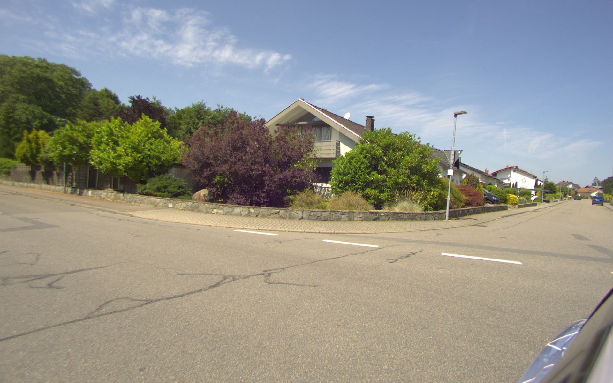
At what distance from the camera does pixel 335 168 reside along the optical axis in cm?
1936

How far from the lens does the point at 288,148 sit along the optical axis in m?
15.0

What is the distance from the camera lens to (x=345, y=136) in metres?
22.1

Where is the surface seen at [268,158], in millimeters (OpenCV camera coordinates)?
(-1628, -1328, 15082)

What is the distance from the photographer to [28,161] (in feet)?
81.9

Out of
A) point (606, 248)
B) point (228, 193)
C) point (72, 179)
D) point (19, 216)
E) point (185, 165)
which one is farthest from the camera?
point (72, 179)

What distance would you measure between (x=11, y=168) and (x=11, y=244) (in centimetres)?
3053

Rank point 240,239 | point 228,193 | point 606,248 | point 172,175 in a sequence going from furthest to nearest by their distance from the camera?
point 172,175 > point 228,193 > point 606,248 > point 240,239

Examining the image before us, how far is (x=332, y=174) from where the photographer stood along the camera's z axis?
66.2ft

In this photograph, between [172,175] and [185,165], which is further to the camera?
[172,175]

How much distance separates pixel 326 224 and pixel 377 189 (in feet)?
22.6

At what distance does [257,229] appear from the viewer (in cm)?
1010

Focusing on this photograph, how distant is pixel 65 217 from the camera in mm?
11025

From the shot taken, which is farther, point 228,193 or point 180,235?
point 228,193

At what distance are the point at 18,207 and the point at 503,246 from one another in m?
18.0

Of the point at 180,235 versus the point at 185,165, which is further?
the point at 185,165

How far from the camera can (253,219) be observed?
11.9 metres

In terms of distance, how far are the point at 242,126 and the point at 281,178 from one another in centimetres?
287

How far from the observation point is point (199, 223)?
11.0 meters

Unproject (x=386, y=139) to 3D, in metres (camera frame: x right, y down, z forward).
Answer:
(4.68, -2.58, 17.69)

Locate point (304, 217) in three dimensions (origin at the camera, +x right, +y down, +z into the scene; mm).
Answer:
(88, 1134, 12600)

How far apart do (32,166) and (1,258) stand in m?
26.0

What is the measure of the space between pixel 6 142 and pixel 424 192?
139 feet
